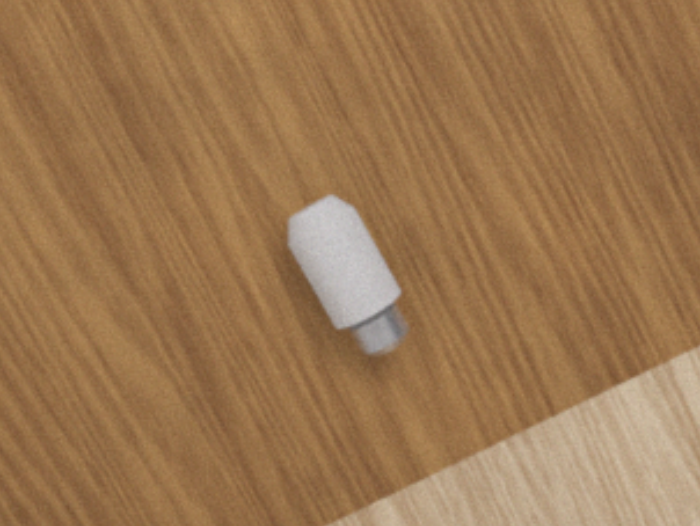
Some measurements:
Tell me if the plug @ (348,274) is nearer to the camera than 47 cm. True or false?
True.
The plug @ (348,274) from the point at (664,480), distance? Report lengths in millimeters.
136 mm.
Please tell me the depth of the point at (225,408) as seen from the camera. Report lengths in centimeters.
30.6 cm.
